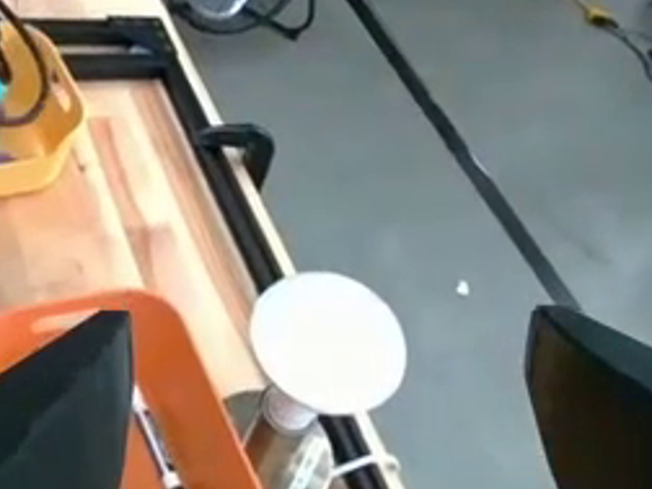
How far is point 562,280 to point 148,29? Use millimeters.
around 1599 mm

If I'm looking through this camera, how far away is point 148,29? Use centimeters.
around 87.5 cm

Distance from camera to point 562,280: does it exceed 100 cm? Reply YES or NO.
YES

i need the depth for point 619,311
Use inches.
around 87.5 in

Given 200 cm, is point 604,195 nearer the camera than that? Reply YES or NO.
NO

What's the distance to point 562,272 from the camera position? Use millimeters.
around 2242 mm

